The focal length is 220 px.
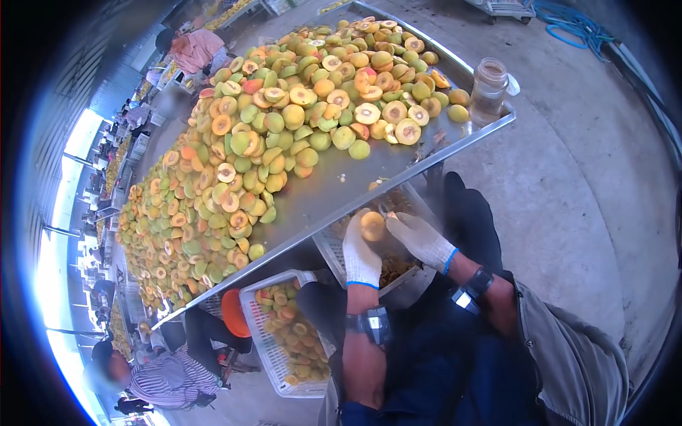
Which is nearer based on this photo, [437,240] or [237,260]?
[437,240]

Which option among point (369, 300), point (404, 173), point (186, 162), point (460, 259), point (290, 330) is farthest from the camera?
point (290, 330)

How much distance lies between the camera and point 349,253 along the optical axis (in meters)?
0.41

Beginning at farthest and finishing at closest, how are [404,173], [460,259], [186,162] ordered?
[186,162]
[404,173]
[460,259]

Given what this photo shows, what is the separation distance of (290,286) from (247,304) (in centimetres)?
21.8

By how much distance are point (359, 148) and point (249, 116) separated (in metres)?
0.32

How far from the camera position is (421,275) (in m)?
0.89

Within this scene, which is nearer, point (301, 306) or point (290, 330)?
point (301, 306)

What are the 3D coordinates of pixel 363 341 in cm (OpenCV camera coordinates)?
(0.4, 22.6, 36.2)

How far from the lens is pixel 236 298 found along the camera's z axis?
88.4 centimetres

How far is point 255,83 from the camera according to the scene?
481mm

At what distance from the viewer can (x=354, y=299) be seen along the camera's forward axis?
0.40 m

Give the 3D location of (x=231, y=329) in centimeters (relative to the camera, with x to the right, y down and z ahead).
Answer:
(-66.5, 56.3, 87.6)

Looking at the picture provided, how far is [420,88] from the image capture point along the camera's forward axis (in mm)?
510

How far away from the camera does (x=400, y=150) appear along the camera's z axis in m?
0.58

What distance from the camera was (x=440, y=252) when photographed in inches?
14.46

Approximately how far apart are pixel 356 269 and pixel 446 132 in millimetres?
439

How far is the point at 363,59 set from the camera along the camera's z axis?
0.55 meters

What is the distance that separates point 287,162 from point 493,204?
34.96 inches

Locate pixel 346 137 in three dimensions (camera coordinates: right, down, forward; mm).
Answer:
(-41, -223, 567)

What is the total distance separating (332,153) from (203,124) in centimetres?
43.9

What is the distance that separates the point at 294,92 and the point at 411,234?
0.49m

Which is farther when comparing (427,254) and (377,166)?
(377,166)
